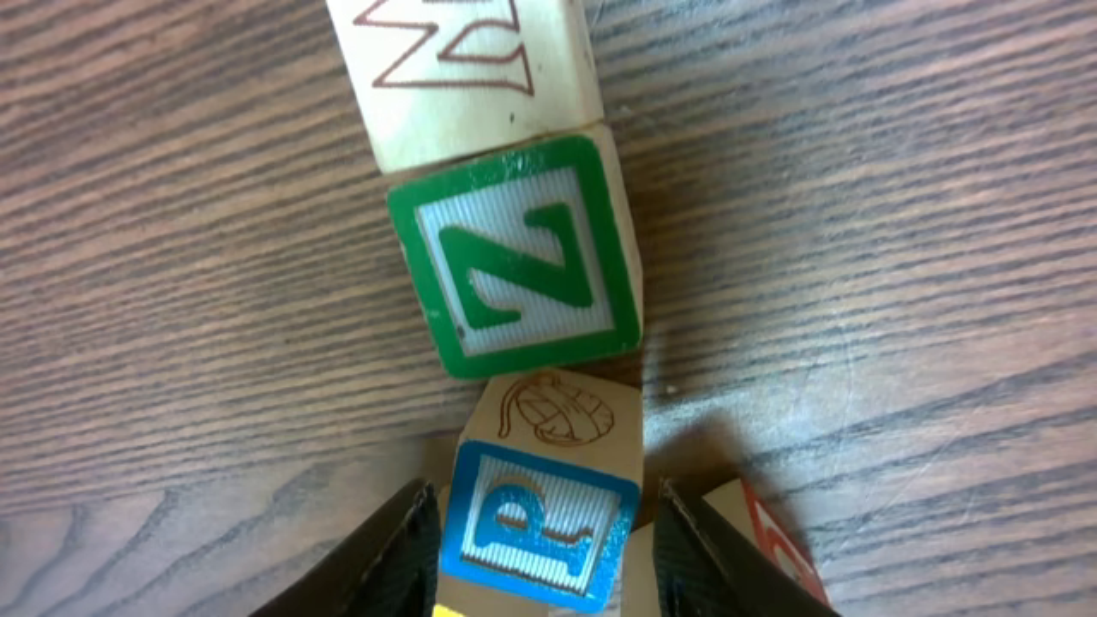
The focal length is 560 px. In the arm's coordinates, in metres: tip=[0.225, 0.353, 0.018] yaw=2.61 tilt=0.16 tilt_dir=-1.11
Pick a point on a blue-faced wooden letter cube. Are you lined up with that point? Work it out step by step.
Blue-faced wooden letter cube: at (540, 530)
Where the gripper would land: (542, 510)
Gap right in the picture ≈ 0.001 m
Gap up in the picture ≈ -0.001 m
Picture right, in the arm's axes = (cos(yaw), sin(yaw)) = (cos(2.61), sin(2.61)) = (-0.862, 0.507)
Picture up, in the arm's axes = (-sin(yaw), cos(yaw)) = (-0.507, -0.862)
Move = gap right × picture right + gap up × picture up = 0.001 × (-0.862, 0.507) + (-0.001) × (-0.507, -0.862) = (0.000, 0.001) m
New position = tip + move = (0.225, 0.353) + (0.000, 0.001) = (0.225, 0.354) m
Distance to move = √(0.000² + 0.001²) = 0.001 m
Lined up (within 0.02 m)? 0.001 < 0.02, so yes
